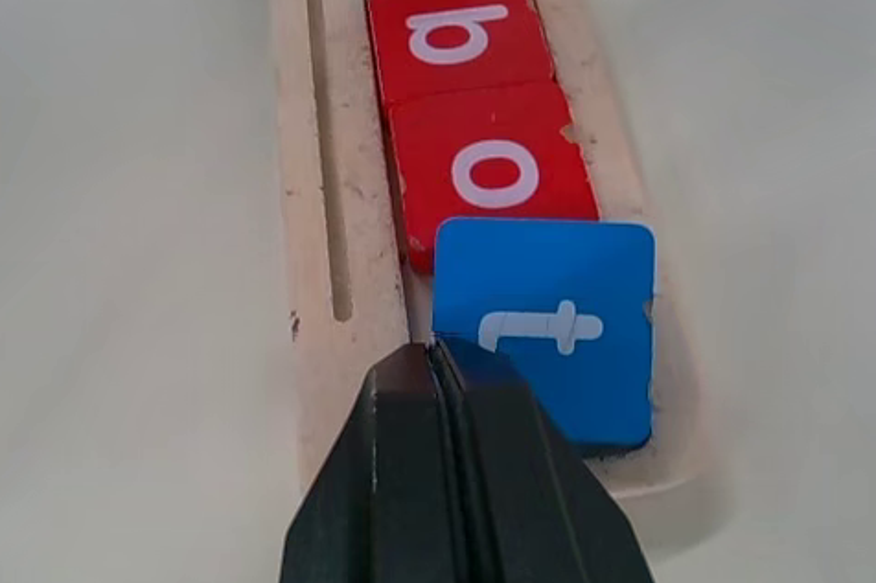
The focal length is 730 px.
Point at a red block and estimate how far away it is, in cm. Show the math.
Pixel: (477, 153)
Edges: (400, 193), (575, 143)
Size in the image = √((575 - 400)² + (193 - 143)²) = 182 px
Physical size ≈ 3.0 cm
Distance from the camera = focal length × physical size / size in the image = 730 × 3.0 / 182 = 12.0 cm
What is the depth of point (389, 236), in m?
0.122
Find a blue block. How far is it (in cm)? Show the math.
Pixel: (551, 295)
Edges: (434, 330), (651, 335)
Size in the image = √((651 - 434)² + (335 - 330)²) = 217 px
Physical size ≈ 3.0 cm
Distance from the camera = focal length × physical size / size in the image = 730 × 3.0 / 217 = 10.1 cm
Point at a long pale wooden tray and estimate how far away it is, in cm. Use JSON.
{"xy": [359, 304], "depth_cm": 11.7}
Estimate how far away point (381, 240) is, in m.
0.122
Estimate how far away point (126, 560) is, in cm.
11.7
